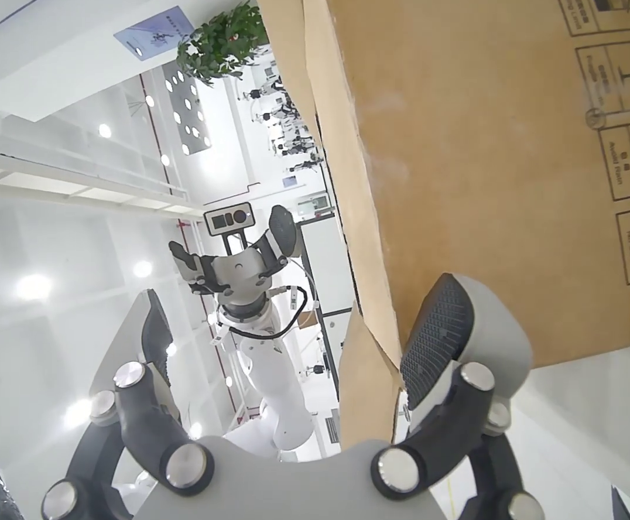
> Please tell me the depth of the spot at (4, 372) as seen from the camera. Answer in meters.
The camera is 3.048 m from the spot at (4, 372).
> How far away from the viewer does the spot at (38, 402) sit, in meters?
I'd say 3.314 m.
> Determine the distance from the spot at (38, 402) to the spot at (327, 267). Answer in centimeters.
About 472.7 cm, straight-line.
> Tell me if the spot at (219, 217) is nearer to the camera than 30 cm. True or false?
false
